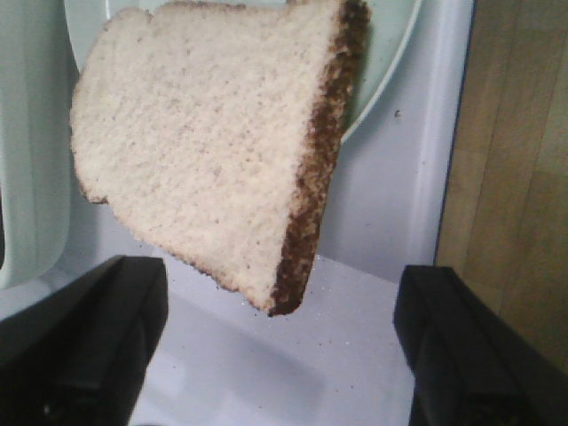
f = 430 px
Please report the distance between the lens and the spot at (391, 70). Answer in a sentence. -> Relative to the camera, the spot at (391, 70) sits at a depth of 137 millimeters.
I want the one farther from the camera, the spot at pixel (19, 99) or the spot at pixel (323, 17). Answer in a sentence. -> As for the spot at pixel (19, 99) and the spot at pixel (323, 17), the farther away is the spot at pixel (19, 99).
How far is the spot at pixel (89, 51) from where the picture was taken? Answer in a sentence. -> Judging by eye, the spot at pixel (89, 51) is 217 millimeters from the camera.
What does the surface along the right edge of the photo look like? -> Brown wood
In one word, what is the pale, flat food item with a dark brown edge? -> Bread
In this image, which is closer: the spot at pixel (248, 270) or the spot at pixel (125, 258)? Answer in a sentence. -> Comparing the spot at pixel (248, 270) with the spot at pixel (125, 258), the nearer to the camera is the spot at pixel (125, 258).
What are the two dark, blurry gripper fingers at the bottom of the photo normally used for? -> Grasping objects
